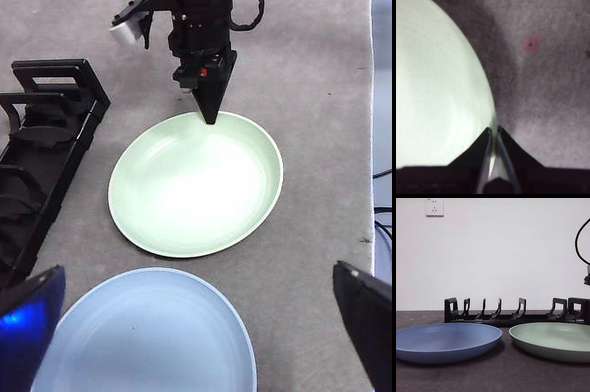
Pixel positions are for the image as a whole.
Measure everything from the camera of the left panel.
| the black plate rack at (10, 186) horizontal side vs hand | left |
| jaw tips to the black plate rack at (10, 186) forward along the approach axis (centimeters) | 36.3 |
